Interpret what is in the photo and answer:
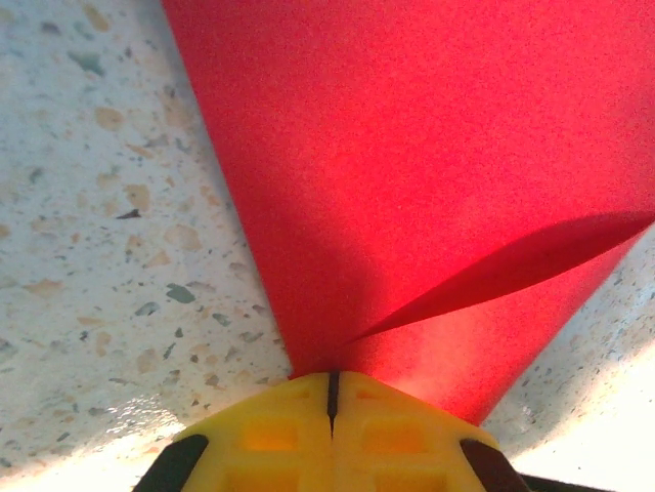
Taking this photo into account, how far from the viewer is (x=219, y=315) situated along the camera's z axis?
0.07 metres

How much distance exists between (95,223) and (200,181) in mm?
16

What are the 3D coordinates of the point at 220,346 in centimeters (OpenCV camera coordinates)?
(-2.0, 1.9, 7.6)

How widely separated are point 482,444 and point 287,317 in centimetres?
3.9

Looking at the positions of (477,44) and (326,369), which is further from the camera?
(326,369)

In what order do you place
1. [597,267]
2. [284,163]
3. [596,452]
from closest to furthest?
[284,163] < [597,267] < [596,452]

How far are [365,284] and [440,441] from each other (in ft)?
0.10

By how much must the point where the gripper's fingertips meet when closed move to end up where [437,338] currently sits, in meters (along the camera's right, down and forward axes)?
(0.025, -0.012, 0.003)

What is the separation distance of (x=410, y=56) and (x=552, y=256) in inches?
2.58

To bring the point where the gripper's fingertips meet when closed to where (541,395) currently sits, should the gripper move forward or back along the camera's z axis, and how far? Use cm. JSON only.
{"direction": "forward", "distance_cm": 4.4}

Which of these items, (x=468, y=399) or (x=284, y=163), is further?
(x=468, y=399)

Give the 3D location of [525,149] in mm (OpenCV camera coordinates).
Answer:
(41, -20, 81)

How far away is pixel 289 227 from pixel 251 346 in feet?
0.09

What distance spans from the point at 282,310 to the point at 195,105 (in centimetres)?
3.9

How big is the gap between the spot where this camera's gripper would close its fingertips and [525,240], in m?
0.06

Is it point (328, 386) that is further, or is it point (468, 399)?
point (468, 399)

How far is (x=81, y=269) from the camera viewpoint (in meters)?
0.06

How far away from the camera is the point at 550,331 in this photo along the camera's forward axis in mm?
116

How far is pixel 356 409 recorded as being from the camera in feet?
0.23

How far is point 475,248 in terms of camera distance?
88 mm

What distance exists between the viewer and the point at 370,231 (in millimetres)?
75

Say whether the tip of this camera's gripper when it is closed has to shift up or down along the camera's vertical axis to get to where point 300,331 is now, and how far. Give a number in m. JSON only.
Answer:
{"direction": "up", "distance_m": 0.017}

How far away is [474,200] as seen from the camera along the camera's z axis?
3.22 inches

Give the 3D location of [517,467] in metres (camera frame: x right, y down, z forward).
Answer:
(0.076, 0.089, 0.158)

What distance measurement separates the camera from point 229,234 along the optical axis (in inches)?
2.62

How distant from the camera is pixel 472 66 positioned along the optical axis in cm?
6.8

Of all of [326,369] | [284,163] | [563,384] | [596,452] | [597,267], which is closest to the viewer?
[284,163]
